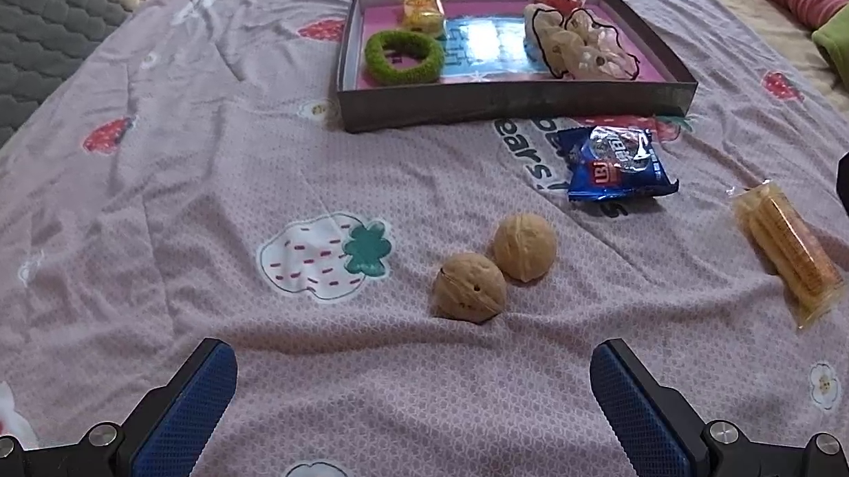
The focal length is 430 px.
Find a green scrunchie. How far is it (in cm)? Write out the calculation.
Pixel: (414, 45)
Opposite edges: (364, 57), (444, 57)
Size in the image = 444 - 364 = 80 px
Real size ≈ 6.7 cm
Depth = focal length × real size / size in the image = 430 × 6.7 / 80 = 36.0 cm
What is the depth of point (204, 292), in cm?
21.4
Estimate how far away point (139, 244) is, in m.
0.24
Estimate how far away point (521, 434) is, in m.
0.16
